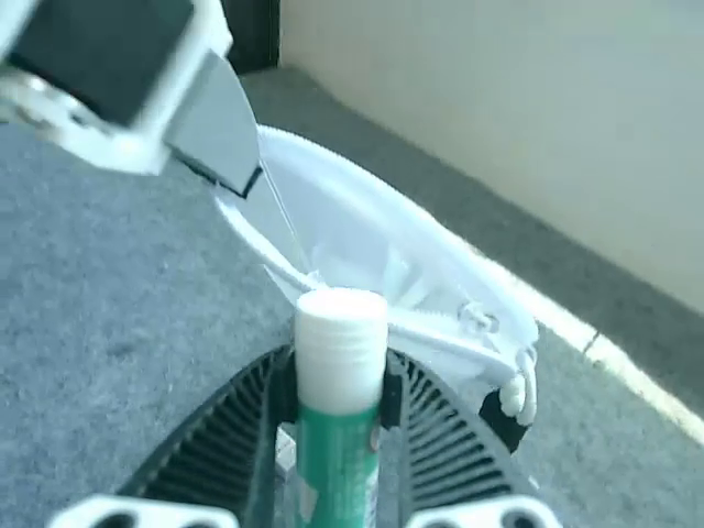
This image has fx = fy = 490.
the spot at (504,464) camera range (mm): 85
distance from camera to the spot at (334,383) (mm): 111
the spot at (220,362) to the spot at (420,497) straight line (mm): 285
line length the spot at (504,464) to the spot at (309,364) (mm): 47
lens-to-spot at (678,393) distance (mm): 368
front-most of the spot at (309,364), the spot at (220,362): spot at (309,364)
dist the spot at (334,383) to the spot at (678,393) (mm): 358
